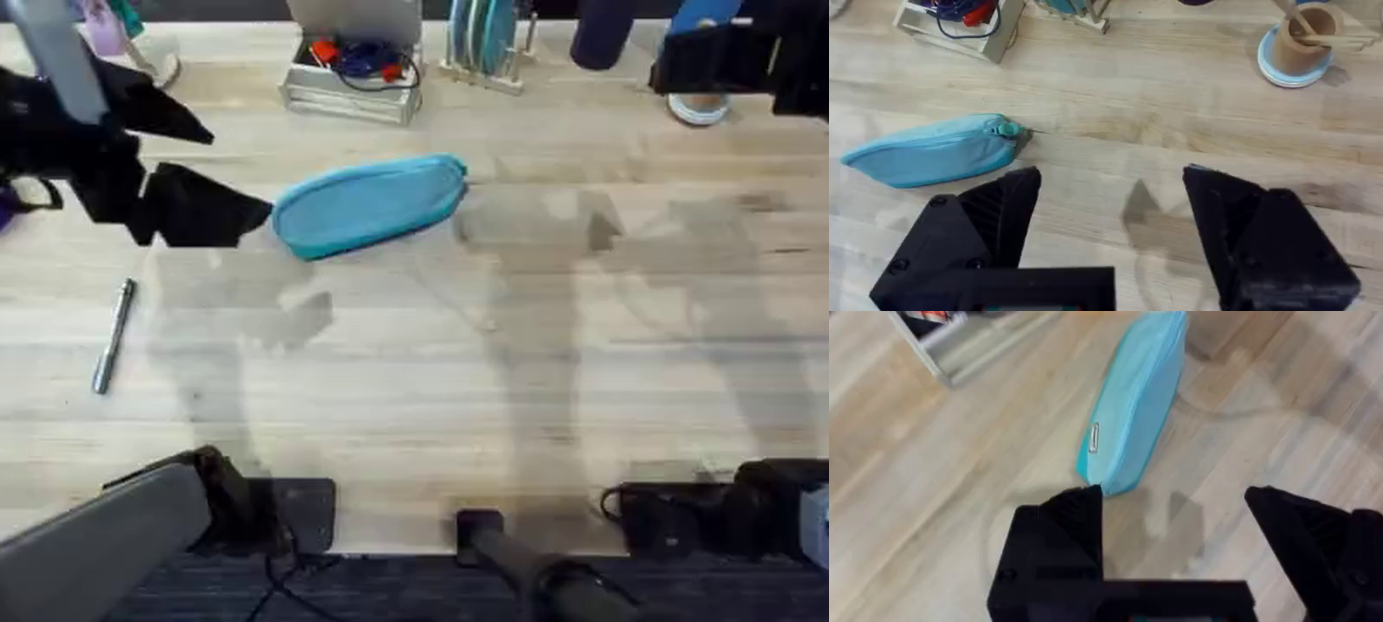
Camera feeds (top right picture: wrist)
Work out how long the bag seen at column 932, row 151 is.
[A] 24.2 cm
[B] 13.3 cm

A

